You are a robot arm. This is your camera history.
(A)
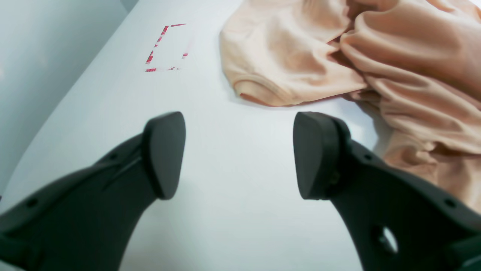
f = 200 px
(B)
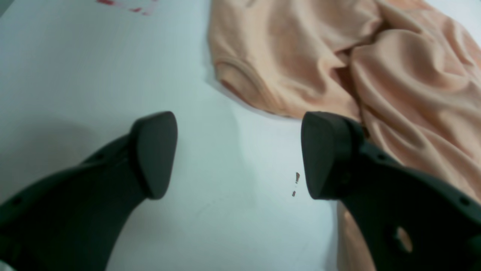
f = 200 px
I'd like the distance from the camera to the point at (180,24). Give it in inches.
10.4 inches
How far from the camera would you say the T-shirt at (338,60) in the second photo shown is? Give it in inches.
8.1 inches
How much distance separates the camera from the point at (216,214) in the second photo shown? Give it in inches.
6.9 inches
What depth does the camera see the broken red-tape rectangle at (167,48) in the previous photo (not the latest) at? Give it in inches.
15.9 inches
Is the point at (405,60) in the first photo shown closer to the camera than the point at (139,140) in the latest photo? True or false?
False
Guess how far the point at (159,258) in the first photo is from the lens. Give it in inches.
7.4 inches
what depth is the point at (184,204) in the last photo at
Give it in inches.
7.0 inches
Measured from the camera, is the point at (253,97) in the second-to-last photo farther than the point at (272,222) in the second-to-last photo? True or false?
True
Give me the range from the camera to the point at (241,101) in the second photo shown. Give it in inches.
8.8 inches
